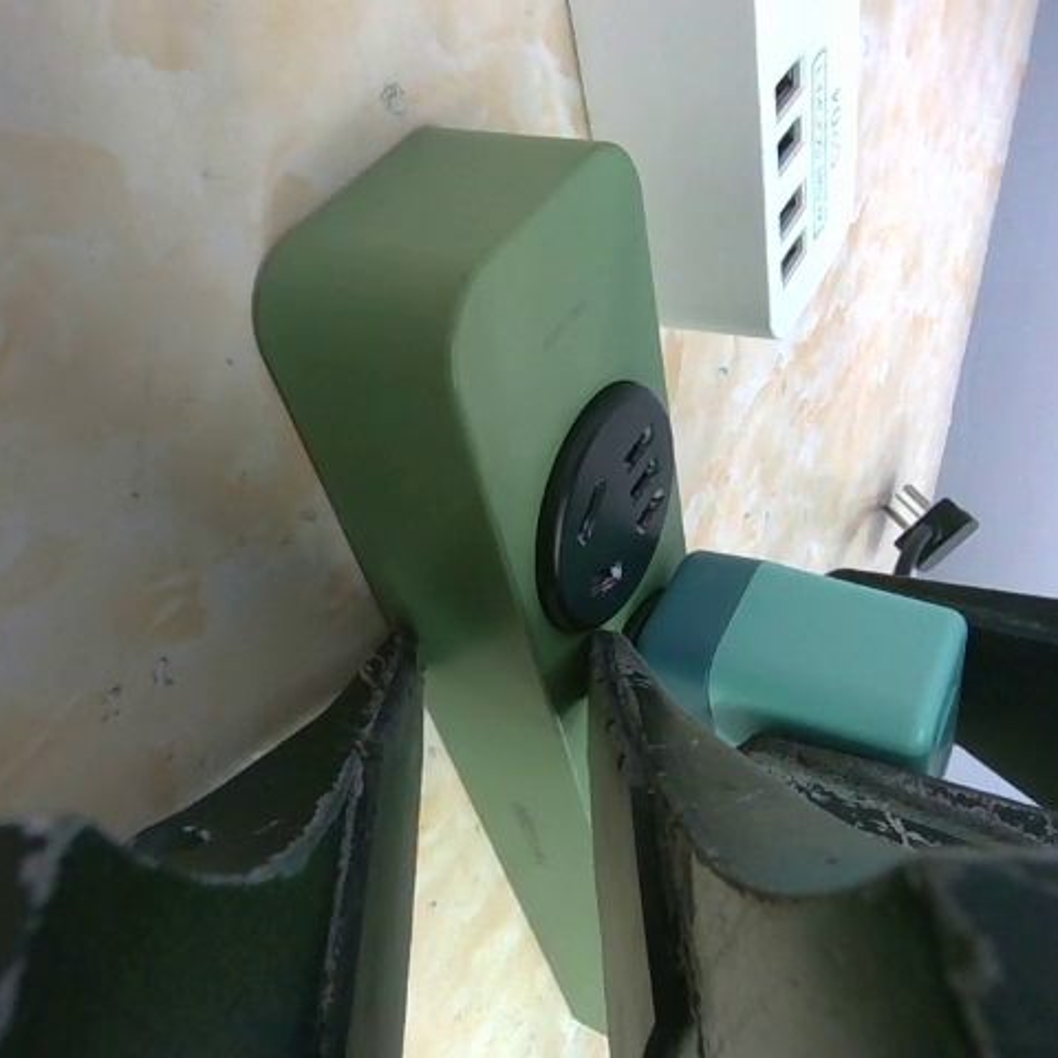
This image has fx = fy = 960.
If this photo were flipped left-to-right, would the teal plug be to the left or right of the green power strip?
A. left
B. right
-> A
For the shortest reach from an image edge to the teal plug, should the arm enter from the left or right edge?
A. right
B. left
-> A
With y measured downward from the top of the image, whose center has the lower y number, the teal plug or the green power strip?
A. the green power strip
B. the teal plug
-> A
